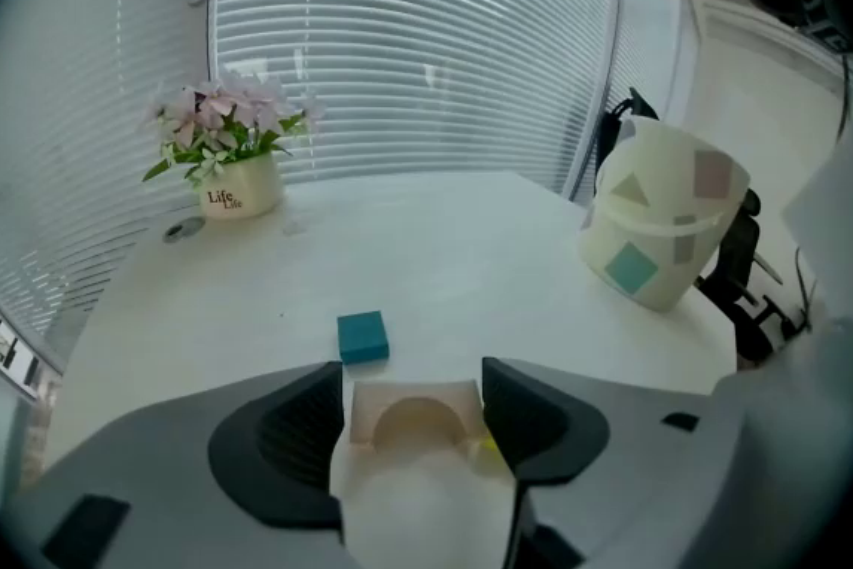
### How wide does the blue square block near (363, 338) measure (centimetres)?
That'd be about 3.0 centimetres.

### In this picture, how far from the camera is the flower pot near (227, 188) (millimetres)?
229 millimetres from the camera.

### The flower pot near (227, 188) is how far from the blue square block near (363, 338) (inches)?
Around 10.8 inches, point to point.

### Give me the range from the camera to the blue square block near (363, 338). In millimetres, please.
I'd say 134 millimetres.

